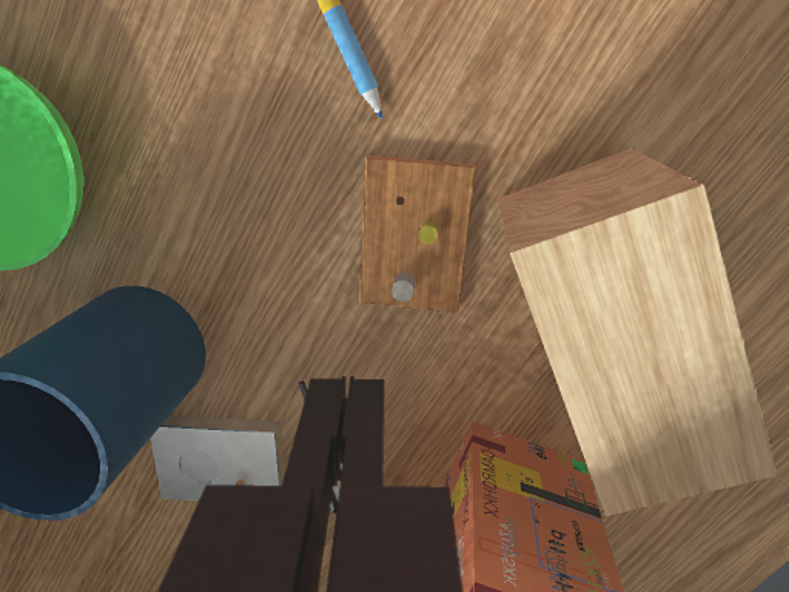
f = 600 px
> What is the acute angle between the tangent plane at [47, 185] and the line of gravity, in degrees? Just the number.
90
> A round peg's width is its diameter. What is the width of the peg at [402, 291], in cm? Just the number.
1.0
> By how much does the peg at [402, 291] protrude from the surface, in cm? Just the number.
1.1
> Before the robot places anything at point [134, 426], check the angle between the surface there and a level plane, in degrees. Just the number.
90
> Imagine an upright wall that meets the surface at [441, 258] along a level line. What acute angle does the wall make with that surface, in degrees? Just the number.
90
